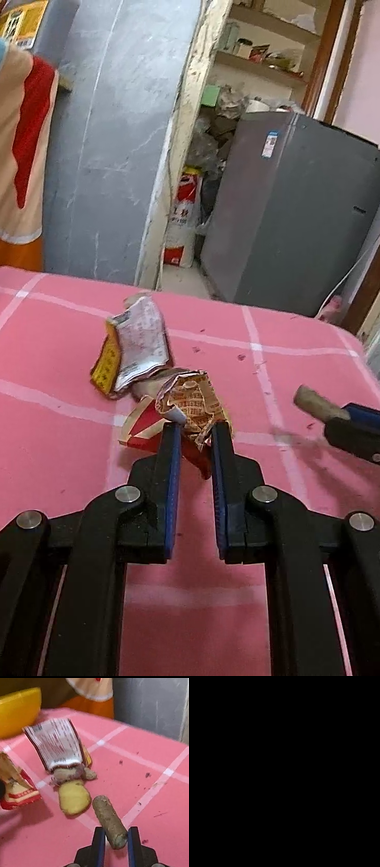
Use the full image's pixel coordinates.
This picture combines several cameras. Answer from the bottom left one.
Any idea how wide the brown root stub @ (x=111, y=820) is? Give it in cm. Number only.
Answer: 1.2
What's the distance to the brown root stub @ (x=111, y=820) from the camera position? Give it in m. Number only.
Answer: 0.114
